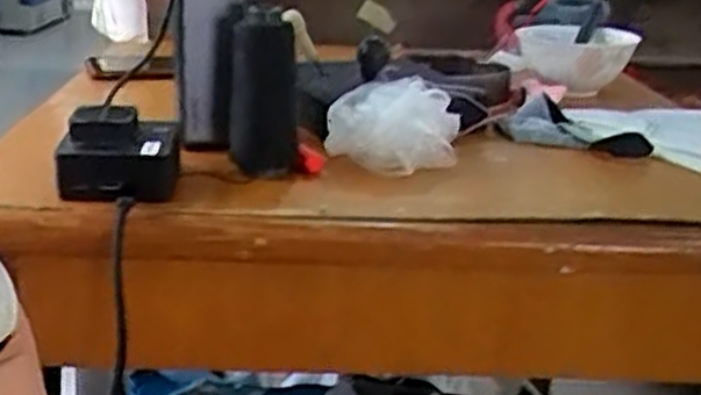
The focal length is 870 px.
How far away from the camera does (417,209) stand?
0.557m

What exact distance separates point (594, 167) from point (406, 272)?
0.231 metres

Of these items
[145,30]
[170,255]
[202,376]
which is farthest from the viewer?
[145,30]

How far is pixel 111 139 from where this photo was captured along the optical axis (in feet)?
1.808

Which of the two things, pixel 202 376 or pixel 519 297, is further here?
pixel 202 376

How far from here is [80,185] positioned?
21.38 inches

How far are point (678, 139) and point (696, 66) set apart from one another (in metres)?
0.504

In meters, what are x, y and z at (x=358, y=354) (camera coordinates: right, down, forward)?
(0.005, 0.103, 0.567)

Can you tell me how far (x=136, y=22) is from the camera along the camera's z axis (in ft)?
3.617

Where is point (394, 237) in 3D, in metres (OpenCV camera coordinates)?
(0.027, 0.025, 0.538)

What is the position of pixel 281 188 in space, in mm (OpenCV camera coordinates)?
(-47, -6, 592)

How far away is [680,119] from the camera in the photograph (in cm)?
76.7

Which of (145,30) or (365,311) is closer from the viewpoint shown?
(365,311)

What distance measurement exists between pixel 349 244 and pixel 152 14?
2.127 ft

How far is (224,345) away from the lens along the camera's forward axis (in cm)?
57.0

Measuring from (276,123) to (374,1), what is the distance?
591 mm

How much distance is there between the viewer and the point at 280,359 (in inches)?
22.46

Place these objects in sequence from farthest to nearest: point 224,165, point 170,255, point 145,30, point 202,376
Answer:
point 145,30 > point 202,376 > point 224,165 > point 170,255

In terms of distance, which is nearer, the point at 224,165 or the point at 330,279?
the point at 330,279

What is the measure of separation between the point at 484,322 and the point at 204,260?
0.180 meters

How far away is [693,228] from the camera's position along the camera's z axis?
556 mm

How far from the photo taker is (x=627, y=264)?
1.753 ft

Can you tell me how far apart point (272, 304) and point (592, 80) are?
1.449ft
